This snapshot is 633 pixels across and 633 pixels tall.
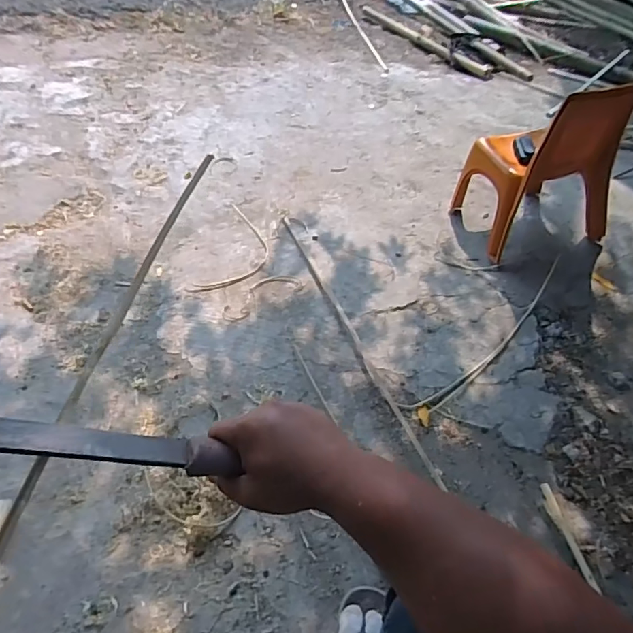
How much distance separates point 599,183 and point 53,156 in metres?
1.743

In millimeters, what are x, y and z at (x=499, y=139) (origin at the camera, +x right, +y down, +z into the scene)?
(562, -542, 1521)

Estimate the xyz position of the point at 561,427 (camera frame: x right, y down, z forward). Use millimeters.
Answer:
(526, 238, 1037)

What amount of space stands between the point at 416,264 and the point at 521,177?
1.166ft

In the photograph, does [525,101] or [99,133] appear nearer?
[99,133]

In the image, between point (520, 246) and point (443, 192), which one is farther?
point (443, 192)

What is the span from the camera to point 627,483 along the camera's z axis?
0.962 meters

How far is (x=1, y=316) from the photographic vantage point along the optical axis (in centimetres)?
118.5

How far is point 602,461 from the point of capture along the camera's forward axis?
0.994 metres

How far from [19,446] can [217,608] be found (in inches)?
21.27

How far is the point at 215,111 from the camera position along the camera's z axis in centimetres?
208.0

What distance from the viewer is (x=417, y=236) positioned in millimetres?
1490

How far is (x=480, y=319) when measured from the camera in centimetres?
123.7

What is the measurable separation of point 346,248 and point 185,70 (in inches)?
62.04

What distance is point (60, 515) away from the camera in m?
0.865

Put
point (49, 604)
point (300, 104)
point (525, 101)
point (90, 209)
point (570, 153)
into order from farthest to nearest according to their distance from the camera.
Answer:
1. point (525, 101)
2. point (300, 104)
3. point (90, 209)
4. point (570, 153)
5. point (49, 604)

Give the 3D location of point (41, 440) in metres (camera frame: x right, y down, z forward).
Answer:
(-0.201, 0.091, 0.377)

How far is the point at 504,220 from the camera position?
4.504 ft

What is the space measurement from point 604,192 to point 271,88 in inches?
58.67

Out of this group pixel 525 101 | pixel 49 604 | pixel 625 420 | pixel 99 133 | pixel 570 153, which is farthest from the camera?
pixel 525 101

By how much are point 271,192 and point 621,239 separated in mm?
1167

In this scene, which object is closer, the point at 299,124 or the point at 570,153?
the point at 570,153

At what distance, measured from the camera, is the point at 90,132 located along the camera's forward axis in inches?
74.69
